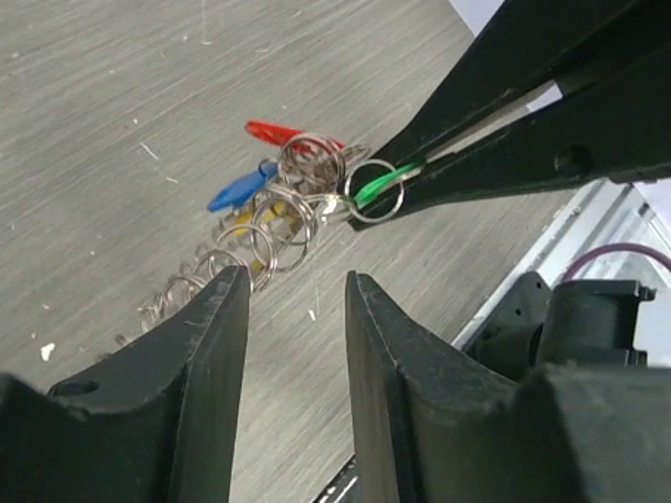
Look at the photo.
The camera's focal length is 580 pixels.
- From the camera's viewpoint, is the surface at 614,101 closer in than the surface at 42,189?
= Yep
- depth of the surface at 559,216 relative to the surface at 595,295, how much more
(in m)
= 0.208
- distance from camera to the surface at 247,450? (in m)
= 0.396
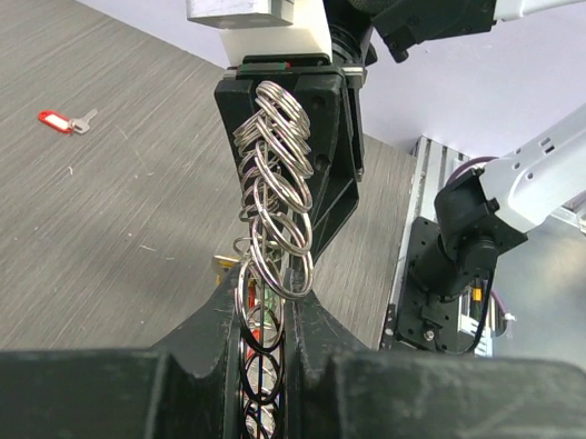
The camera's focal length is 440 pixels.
- From the camera's viewpoint, is the surface at 420,335 closer in than the surface at 550,191?
= Nope
- depth of the surface at 7,31 relative to the surface at 26,132, how much more
(in m)
= 0.109
- distance from camera to the surface at 2,180? (in m)
= 0.450
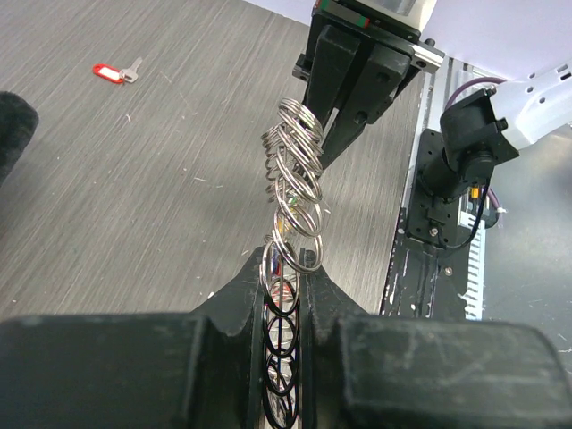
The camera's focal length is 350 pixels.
- distance from camera to the surface at 30,117? (in m)
= 0.344
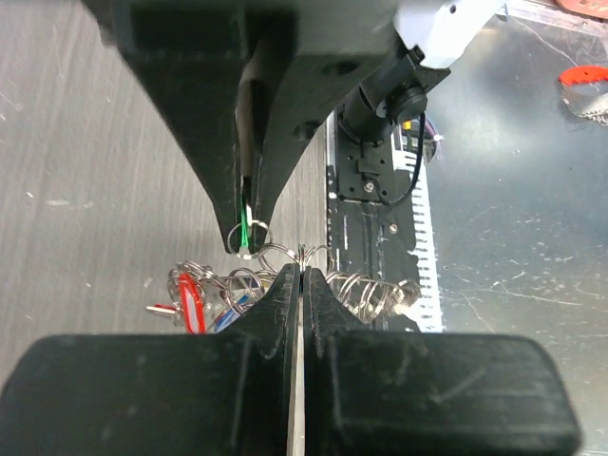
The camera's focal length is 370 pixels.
- distance from camera to the surface at 309,304? (in m)
= 0.100
